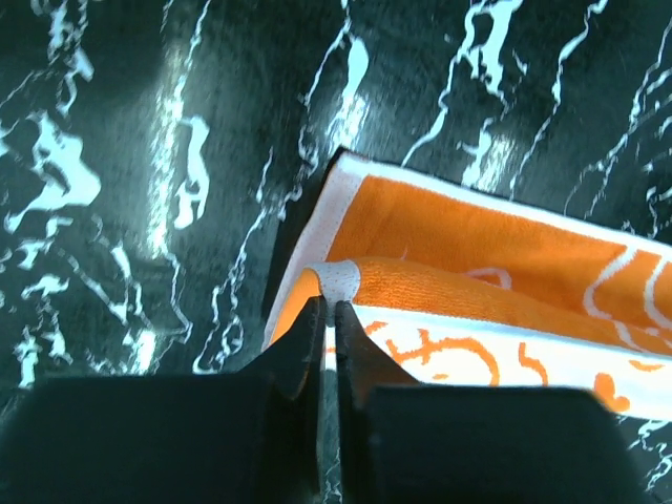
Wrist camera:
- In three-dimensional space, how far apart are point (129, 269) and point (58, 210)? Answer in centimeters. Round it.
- 4 centimeters or so.
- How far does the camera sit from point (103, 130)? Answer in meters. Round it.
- Looks like 0.17 meters.
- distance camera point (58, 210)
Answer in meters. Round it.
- About 0.18 meters.
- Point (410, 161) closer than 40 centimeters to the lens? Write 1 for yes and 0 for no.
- 1
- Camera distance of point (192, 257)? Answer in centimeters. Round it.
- Somewhere near 20 centimeters.
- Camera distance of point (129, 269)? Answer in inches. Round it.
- Roughly 8 inches.
